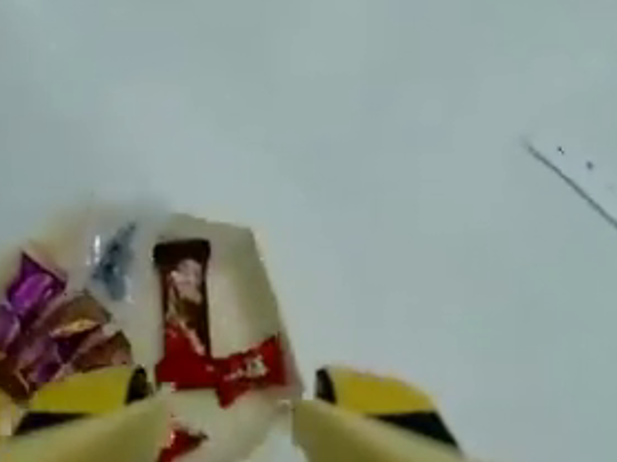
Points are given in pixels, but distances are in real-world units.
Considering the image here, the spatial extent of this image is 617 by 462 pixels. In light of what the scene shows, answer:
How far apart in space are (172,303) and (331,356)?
0.100 m

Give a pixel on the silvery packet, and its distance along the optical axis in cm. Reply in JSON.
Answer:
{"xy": [114, 256], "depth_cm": 27.3}

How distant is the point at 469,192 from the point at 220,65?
261mm

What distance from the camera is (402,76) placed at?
17.26 inches

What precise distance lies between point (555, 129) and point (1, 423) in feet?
1.645

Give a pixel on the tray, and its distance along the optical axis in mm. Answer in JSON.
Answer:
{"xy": [236, 252], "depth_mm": 285}

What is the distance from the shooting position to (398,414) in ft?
0.300

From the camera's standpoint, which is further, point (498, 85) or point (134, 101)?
point (498, 85)

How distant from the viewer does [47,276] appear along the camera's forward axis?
0.259 metres

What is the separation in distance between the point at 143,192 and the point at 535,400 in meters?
0.315

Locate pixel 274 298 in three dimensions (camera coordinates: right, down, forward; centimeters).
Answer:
(-1.8, 3.8, 25.8)

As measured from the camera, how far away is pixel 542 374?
10.85 inches

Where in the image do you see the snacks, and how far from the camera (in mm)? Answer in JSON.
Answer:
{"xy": [67, 327], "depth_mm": 238}

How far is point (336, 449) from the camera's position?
8.3 centimetres

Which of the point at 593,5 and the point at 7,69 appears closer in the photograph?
the point at 7,69

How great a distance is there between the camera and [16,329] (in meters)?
0.235

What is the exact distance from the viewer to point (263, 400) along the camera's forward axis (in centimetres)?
24.6

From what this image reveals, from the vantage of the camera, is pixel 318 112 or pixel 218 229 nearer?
pixel 218 229

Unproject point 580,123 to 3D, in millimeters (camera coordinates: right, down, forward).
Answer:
(292, -100, 424)

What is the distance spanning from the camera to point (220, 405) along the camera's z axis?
24.5 cm
